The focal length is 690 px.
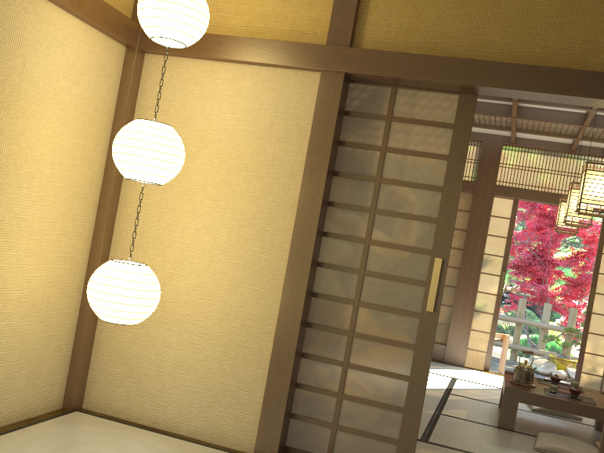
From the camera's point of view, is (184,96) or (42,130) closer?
(42,130)

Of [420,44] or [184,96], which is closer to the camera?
[420,44]

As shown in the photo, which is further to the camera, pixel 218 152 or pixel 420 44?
pixel 218 152

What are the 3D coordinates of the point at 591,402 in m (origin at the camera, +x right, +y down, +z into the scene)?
(2.37, 1.44, 5.63)

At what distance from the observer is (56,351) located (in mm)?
4084

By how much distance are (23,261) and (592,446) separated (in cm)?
427

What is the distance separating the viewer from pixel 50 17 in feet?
11.8

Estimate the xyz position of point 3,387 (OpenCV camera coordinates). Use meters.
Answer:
(-1.58, 0.85, 3.70)

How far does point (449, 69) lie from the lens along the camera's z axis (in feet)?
12.2

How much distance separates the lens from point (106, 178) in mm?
4249

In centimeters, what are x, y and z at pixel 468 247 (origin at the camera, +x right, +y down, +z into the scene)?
(212, 27, 883)

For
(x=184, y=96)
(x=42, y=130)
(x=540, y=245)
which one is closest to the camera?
(x=42, y=130)

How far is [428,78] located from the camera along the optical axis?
3.76 m

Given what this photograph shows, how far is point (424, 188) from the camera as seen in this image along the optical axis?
392cm

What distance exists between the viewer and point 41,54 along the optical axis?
357 centimetres

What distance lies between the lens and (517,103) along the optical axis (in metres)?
6.65

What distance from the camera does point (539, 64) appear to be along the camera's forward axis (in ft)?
12.0

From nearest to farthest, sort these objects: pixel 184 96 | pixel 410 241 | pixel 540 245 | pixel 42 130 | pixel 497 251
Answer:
pixel 42 130, pixel 410 241, pixel 184 96, pixel 497 251, pixel 540 245

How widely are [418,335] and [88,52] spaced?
95.8 inches

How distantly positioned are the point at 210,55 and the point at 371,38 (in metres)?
0.96

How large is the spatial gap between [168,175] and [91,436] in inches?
59.4

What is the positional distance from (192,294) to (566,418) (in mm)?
4275

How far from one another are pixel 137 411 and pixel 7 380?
0.81 m
